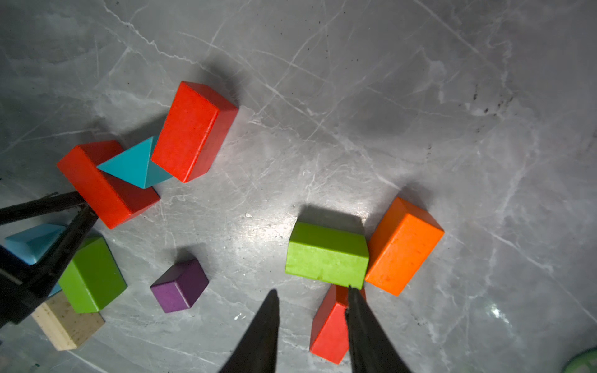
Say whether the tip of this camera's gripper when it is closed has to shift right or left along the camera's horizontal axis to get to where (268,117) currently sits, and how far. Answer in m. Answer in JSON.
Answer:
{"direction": "left", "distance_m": 0.028}

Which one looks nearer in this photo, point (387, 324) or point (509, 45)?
point (509, 45)

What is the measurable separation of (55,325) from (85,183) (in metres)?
0.171

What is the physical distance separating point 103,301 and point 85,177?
127mm

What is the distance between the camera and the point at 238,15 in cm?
14.6

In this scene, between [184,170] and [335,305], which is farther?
[335,305]

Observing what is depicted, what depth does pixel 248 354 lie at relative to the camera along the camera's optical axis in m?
0.064

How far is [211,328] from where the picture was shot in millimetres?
236

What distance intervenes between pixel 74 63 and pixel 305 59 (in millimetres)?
189

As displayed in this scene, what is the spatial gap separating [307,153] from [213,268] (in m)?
0.147

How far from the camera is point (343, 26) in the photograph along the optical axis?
0.141 metres

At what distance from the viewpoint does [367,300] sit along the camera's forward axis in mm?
200

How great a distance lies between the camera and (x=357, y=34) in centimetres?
14.1

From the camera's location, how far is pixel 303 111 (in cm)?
15.9

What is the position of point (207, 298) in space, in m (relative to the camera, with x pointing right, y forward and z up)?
(-0.103, 0.223, -0.115)

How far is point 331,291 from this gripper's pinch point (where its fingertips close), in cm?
10.7

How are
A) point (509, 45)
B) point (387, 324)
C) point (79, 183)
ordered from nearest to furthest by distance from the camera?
point (509, 45), point (79, 183), point (387, 324)

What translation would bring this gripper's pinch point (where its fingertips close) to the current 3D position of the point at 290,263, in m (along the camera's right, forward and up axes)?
(-0.011, 0.068, -0.008)

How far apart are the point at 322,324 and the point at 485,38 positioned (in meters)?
0.229

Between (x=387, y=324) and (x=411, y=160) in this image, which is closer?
(x=411, y=160)

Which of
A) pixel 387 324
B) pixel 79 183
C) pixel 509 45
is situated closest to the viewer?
pixel 509 45

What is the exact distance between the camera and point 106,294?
21.2 cm

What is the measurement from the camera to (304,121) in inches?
6.33

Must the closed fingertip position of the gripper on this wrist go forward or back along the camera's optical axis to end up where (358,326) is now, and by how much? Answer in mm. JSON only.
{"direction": "back", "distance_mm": 27}

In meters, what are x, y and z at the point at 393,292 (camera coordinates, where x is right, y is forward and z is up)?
(0.069, 0.160, -0.078)

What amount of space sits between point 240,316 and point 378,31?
0.890 feet

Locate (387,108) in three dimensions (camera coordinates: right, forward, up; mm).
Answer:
(61, 151, 51)
